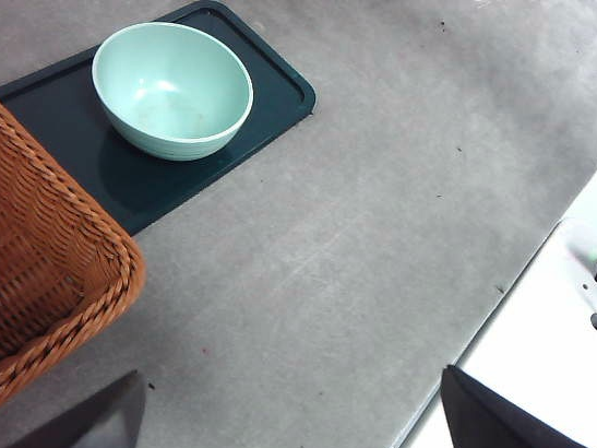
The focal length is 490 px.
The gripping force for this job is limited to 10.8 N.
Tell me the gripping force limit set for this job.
The gripping force limit is 10.8 N.
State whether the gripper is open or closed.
The gripper is open.
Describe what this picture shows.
A mint-green bowl sits on a dark tray beside a brown wicker basket on a grey surface, with a white object at the right and dark gripper fingers at the bottom edge.
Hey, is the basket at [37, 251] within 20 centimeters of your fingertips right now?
No
